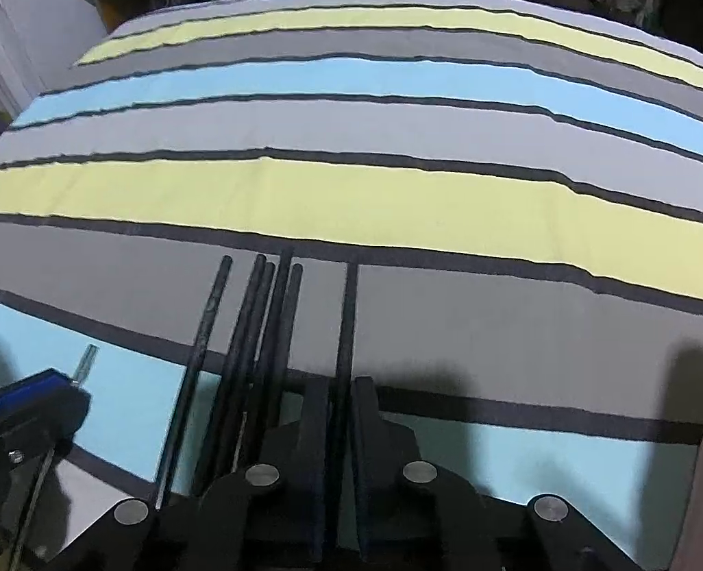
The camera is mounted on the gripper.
Pixel (81,505) and pixel (201,188): which of them is farther from the lens?

Pixel (201,188).

Pixel (203,397) and pixel (445,209): which of them is farther from the lens?

Pixel (445,209).

Pixel (281,153) and pixel (440,64): which of them is farther from the lens?

Pixel (440,64).

Tell me how far into the scene pixel (612,83) sits, measured from the camera. Report lengths in metres.

About 0.211 m.

